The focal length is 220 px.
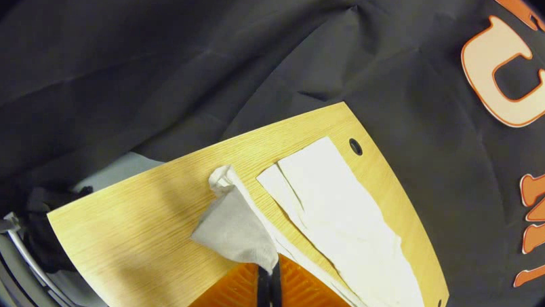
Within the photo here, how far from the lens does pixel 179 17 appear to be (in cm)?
34.3

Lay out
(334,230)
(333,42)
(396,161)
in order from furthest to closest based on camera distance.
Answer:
(396,161) > (333,42) > (334,230)

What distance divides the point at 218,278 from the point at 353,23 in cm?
68.7

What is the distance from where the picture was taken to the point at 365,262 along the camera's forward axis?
0.334 meters

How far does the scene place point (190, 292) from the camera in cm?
18.1

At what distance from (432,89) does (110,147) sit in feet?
3.532

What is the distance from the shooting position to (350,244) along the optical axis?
0.339m

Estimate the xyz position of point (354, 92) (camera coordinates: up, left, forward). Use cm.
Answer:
(22.8, -26.7, 64.4)

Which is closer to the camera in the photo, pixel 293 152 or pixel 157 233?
pixel 157 233

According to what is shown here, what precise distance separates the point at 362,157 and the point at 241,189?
0.397 metres

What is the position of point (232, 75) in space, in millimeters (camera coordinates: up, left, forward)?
(276, 123, 617)

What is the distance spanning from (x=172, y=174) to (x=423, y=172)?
0.698m

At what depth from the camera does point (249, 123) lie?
69.1 cm

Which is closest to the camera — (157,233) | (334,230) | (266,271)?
(266,271)

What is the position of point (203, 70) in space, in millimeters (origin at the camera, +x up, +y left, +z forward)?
(271, 197, 554)

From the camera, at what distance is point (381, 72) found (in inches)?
21.66

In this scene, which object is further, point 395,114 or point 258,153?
point 395,114

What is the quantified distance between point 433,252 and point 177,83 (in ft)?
3.665

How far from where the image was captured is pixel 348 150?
20.72 inches

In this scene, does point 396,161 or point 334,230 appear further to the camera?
point 396,161

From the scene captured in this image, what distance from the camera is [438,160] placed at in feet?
1.704

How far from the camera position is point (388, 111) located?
59.9 centimetres

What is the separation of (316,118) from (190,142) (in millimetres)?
578
